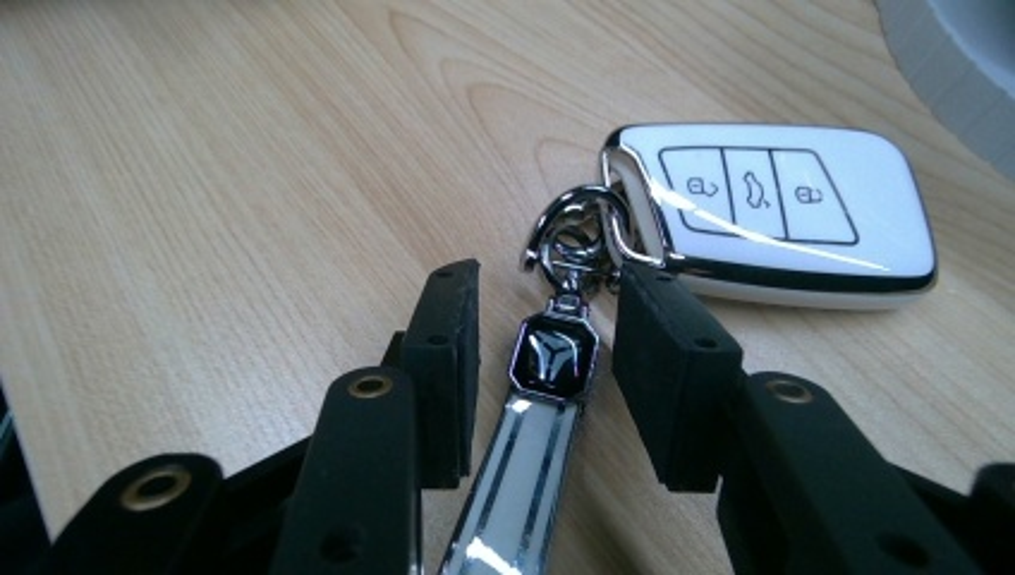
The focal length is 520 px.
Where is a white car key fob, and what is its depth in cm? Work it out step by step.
Location: (776, 209)
Edges: (768, 125), (768, 300)
Apparent span = 300 - 125 = 175 px
Real span ≈ 3.8 cm
Distance = focal length · real span / apparent span = 520 · 3.8 / 175 = 11.3 cm
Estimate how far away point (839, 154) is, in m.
0.109
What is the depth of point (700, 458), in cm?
7.2
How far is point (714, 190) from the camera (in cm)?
10.6
